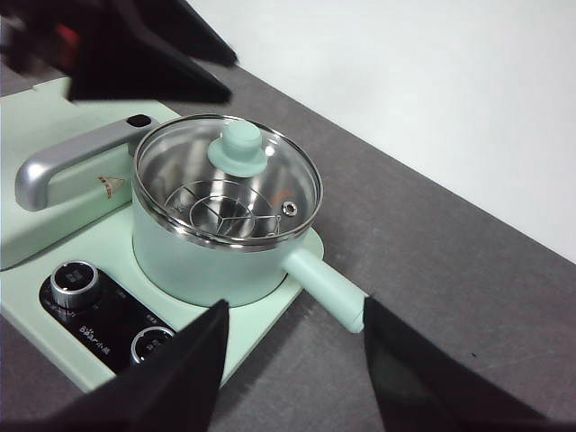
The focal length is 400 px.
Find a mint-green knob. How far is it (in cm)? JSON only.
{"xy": [237, 153], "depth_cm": 31.4}
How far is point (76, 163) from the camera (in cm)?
34.0
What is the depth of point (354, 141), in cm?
72.7
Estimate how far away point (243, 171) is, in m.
0.319
